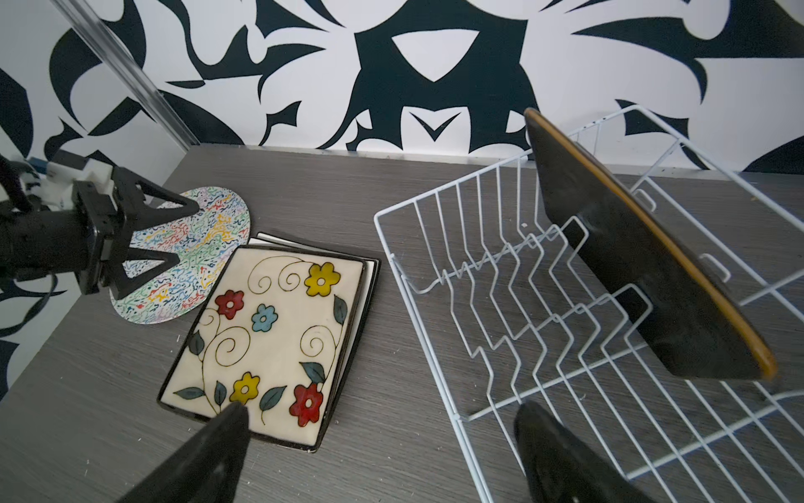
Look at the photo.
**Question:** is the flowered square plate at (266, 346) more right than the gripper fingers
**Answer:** No

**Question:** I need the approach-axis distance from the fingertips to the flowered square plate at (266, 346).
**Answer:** 8.0 inches forward.

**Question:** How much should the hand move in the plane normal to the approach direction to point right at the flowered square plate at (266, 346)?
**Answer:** 5.6 inches left, 6.4 inches down.

